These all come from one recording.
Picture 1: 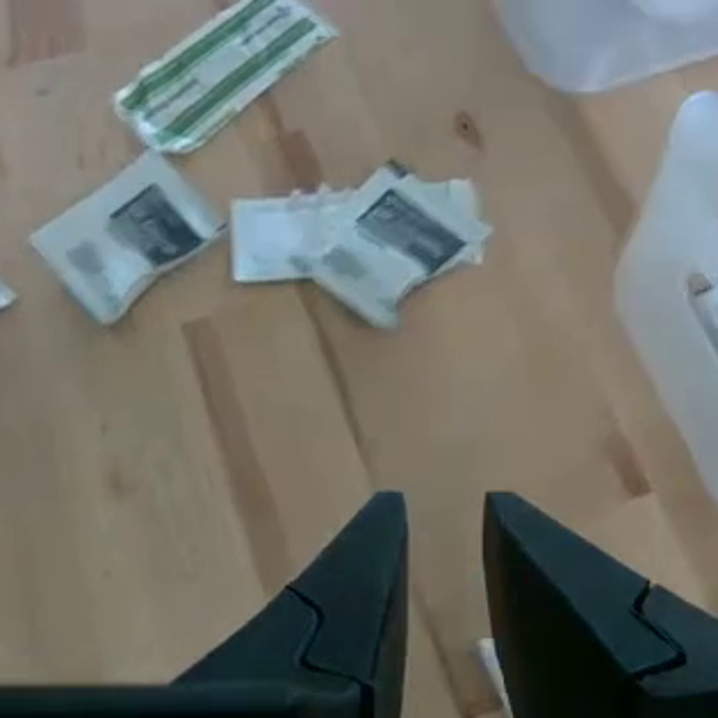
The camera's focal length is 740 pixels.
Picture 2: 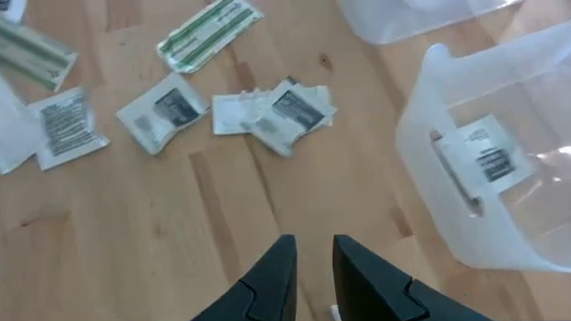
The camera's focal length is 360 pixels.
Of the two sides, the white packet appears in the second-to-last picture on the left.
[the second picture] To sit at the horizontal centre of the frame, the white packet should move right.
